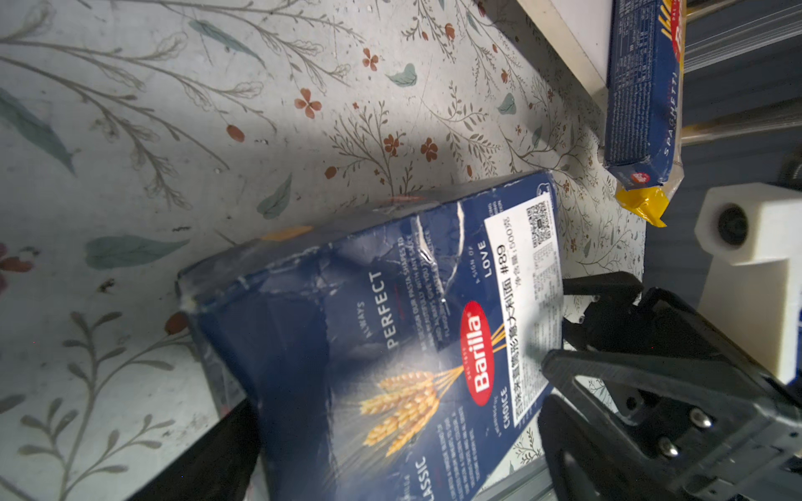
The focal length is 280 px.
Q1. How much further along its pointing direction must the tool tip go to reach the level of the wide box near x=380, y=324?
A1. 0.8 inches

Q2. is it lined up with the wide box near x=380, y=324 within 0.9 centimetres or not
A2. no

